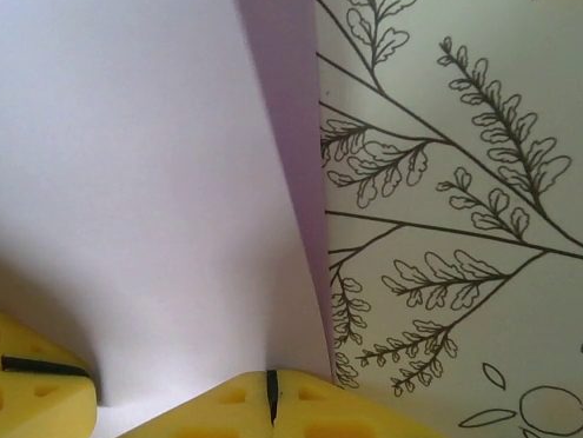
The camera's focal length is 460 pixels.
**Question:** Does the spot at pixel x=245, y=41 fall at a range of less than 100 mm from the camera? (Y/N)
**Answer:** Y

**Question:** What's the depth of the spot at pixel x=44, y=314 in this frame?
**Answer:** Looks like 119 mm.

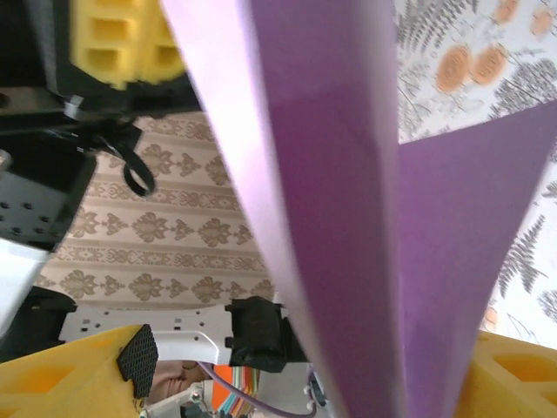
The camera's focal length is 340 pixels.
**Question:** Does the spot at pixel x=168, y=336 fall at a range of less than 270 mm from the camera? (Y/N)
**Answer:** N

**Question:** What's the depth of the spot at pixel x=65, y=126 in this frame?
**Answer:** Looks like 141 mm.

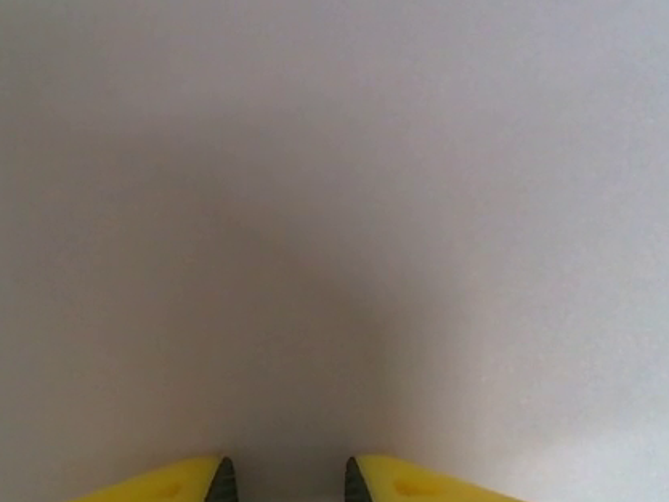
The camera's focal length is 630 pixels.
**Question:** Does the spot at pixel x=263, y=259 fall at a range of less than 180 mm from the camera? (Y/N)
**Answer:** Y

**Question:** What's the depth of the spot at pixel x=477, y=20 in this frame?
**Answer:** Looks like 79 mm.

